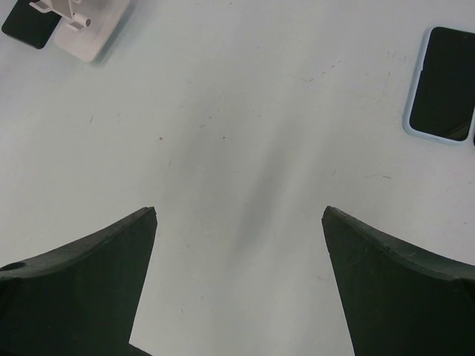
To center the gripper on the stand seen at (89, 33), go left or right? left
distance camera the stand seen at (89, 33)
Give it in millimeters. 394
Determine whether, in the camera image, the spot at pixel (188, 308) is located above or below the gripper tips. below
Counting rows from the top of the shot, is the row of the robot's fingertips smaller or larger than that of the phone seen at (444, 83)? larger
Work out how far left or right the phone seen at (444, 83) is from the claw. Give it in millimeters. 254 to the right
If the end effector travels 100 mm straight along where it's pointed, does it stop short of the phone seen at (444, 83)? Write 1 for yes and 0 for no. 1
